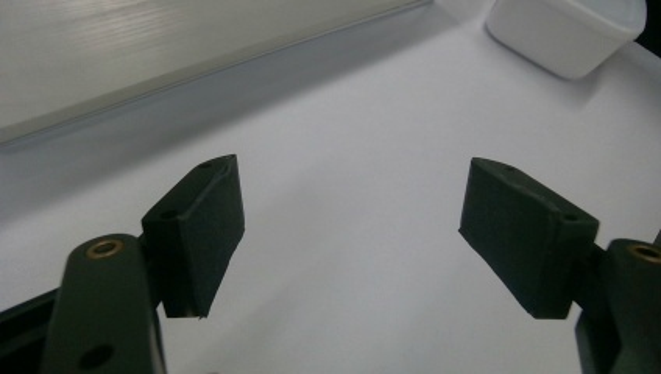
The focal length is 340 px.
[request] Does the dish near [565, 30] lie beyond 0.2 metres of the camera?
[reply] yes
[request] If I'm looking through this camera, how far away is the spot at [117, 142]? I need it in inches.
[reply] It's 7.8 inches away.
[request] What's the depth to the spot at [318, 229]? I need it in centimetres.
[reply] The spot at [318, 229] sits about 20.1 centimetres away.
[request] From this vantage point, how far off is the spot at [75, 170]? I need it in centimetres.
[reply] The depth is 18.3 centimetres.
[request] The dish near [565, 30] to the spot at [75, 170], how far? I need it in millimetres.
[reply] Straight line: 411 millimetres.
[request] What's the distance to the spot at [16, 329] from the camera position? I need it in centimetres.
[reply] The camera is 6.3 centimetres from the spot at [16, 329].
